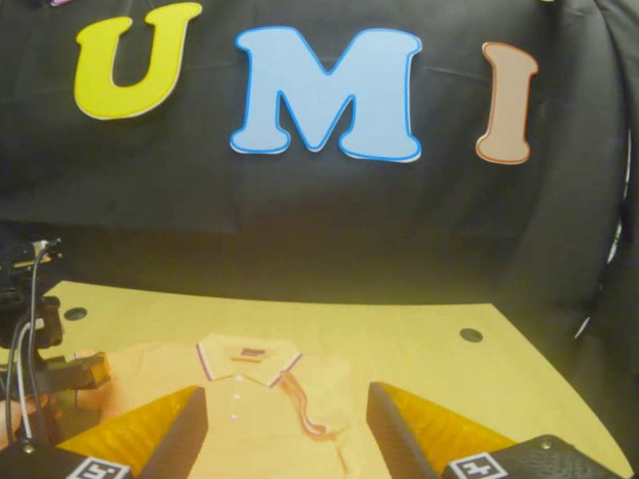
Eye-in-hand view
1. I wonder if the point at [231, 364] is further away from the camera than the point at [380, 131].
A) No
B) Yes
A
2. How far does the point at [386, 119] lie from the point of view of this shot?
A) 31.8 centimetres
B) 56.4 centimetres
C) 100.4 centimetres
B
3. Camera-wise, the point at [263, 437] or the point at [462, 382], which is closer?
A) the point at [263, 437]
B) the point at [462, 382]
A
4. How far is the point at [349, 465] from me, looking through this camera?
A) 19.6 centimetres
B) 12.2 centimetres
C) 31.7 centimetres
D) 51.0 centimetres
C
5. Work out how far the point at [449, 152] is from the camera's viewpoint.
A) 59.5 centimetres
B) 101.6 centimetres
A
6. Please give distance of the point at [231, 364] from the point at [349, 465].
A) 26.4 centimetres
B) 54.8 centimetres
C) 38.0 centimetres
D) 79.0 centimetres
A
